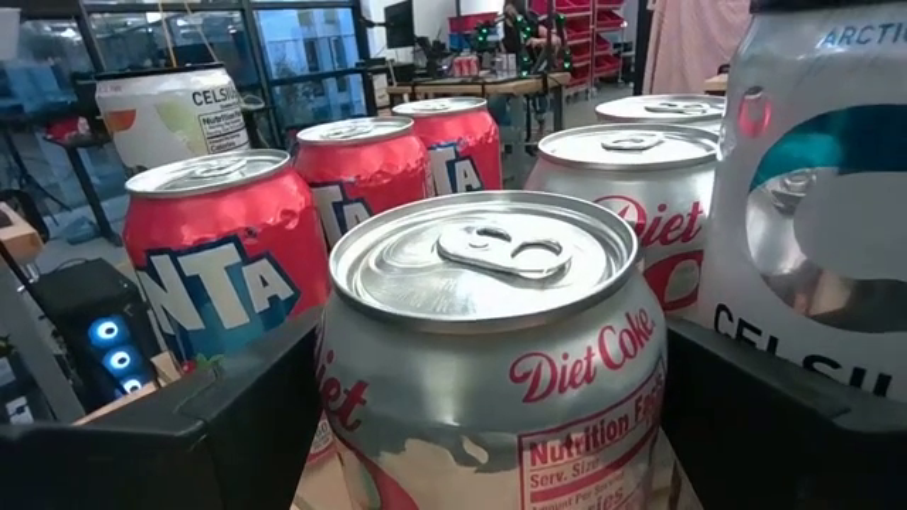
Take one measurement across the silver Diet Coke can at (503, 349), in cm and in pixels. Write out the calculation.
True size ≈ 6.2 cm
Endpoints: (318, 349), (666, 349)
Size in pixels = 666 - 318 = 348 px
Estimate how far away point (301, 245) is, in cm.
16.0
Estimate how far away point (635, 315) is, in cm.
7.6
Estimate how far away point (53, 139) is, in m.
2.94
